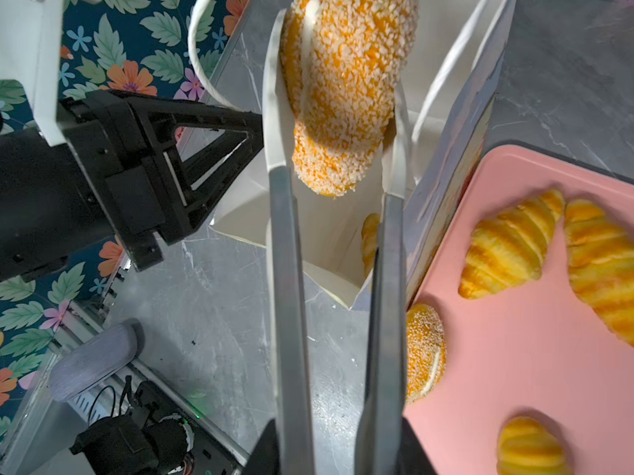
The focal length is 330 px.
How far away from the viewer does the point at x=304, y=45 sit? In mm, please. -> 113 millimetres
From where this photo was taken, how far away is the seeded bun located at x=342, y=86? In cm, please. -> 11.5 centimetres
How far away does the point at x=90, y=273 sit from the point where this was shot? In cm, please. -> 64.3 centimetres
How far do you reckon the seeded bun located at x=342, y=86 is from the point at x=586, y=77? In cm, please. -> 45.1 centimetres
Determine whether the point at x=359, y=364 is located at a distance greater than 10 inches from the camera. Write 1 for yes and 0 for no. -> 1
